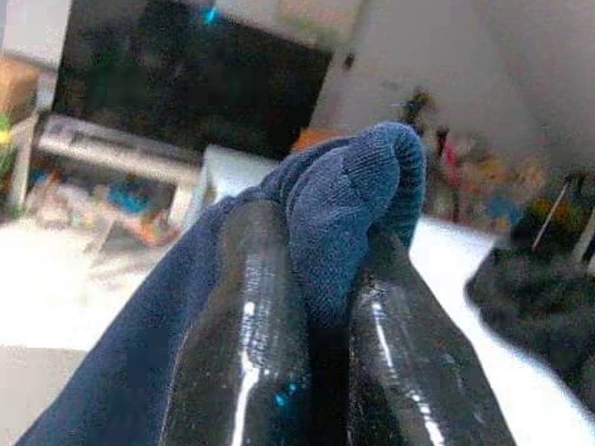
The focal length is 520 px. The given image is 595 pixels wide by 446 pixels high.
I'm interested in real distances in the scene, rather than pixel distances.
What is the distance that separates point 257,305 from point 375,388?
0.016m

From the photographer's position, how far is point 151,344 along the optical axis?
10.6 cm

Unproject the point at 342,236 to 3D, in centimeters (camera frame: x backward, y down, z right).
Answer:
(-7.0, 0.2, 0.6)

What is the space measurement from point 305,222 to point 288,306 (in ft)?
0.051

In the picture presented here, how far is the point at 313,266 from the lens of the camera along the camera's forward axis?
0.070m

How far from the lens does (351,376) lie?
0.203 ft

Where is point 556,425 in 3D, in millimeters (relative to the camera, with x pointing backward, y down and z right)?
(-488, 187, 240)

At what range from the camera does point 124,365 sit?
0.106 metres

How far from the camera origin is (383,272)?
0.068 meters

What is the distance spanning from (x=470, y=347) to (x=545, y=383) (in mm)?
577

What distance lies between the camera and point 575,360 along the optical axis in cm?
60.8

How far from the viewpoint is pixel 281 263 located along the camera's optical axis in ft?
0.229

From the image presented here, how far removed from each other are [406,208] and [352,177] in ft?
0.069

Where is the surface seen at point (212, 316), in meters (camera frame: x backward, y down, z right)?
(-0.062, 0.011, -0.011)

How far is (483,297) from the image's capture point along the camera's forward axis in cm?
74.3

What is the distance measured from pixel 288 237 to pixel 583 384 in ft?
2.055

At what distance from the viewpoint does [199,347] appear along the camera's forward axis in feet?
0.198
